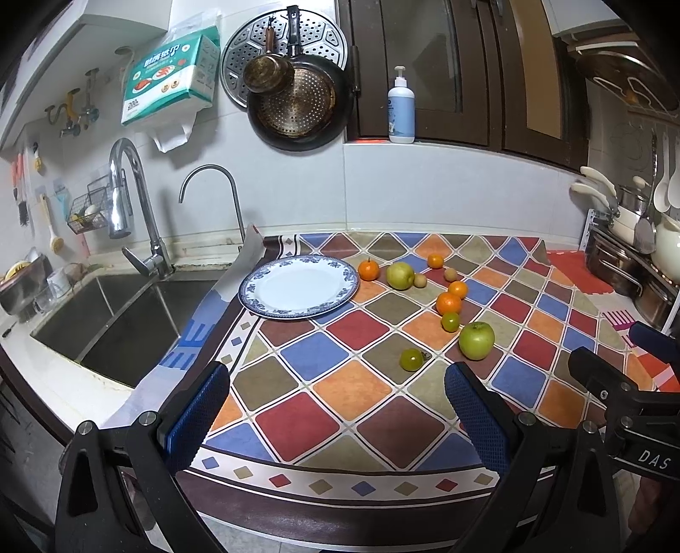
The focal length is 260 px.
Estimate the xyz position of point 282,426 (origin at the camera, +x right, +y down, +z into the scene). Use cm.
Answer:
(-5.8, 14.6, 24.6)

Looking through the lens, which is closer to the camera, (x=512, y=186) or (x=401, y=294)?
(x=401, y=294)

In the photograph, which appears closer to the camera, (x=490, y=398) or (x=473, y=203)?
(x=490, y=398)

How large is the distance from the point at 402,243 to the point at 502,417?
54.6 centimetres

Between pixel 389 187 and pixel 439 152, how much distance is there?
5.75 inches

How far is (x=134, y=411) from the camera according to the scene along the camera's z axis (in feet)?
0.784

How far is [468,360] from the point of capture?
1.007 feet

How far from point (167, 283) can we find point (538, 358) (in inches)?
31.57

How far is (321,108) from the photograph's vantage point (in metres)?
0.430

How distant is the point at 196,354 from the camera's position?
0.355 meters

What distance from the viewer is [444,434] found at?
0.223 metres

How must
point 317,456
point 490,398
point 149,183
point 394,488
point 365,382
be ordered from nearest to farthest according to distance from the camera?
point 490,398 → point 394,488 → point 317,456 → point 365,382 → point 149,183

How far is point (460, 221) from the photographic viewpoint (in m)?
0.575

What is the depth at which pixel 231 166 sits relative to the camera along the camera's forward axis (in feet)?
1.797

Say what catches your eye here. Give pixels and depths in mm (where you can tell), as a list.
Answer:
- shiny chrome tap [117, 206]
- matt patterned cloth [361, 383]: 293 mm
- brushed steel sink [106, 323]

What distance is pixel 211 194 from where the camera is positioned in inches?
23.15

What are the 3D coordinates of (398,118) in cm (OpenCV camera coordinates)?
(13.2, -37.1, 47.1)

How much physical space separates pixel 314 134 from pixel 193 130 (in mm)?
324
